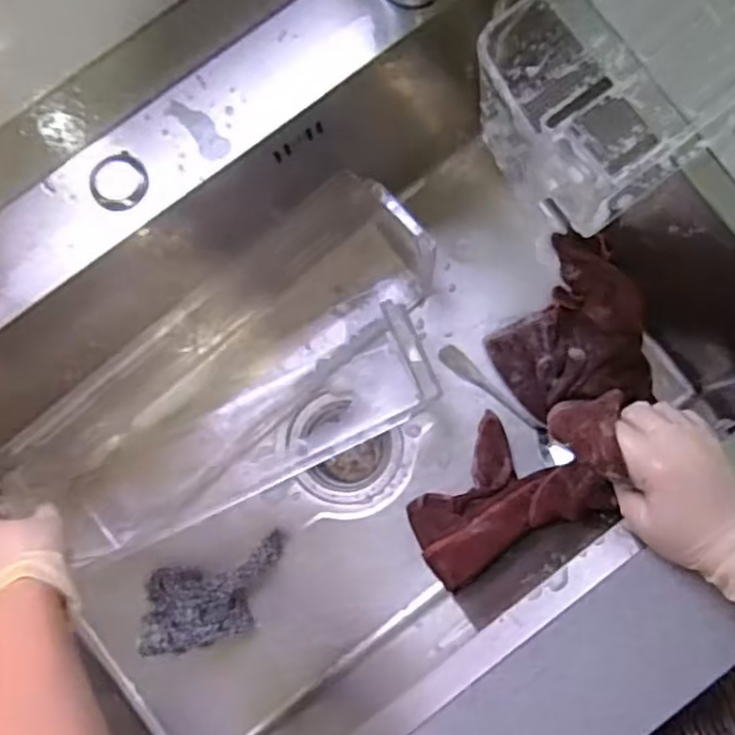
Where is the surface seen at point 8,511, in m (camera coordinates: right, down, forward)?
(-0.279, 0.121, 0.594)

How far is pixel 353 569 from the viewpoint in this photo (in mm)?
671

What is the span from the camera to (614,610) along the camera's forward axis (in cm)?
43.6

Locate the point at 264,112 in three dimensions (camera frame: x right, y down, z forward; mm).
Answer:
(-65, -172, 524)

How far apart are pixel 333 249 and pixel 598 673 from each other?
17.60 inches

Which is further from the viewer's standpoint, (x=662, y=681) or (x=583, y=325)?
(x=583, y=325)

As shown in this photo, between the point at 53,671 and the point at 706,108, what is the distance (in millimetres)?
549

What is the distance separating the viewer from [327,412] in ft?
2.27

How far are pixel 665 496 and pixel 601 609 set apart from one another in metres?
0.09

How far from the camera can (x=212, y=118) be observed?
0.52 meters

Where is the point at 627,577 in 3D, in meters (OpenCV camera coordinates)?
(0.175, 0.142, 0.438)

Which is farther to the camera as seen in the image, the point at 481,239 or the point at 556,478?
the point at 481,239

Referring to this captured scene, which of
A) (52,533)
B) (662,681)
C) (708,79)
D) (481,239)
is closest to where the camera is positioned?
(662,681)

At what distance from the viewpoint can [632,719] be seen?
420 mm

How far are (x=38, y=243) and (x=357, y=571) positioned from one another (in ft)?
1.25

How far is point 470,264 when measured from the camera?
0.70 metres

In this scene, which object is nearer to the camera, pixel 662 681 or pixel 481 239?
pixel 662 681

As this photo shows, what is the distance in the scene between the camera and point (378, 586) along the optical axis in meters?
0.66

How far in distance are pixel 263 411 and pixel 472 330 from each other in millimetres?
218

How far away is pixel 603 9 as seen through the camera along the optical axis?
502mm

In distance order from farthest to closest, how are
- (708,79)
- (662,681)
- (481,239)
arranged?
(481,239)
(708,79)
(662,681)

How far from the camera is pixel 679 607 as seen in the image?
0.43 meters

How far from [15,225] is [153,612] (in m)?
0.34
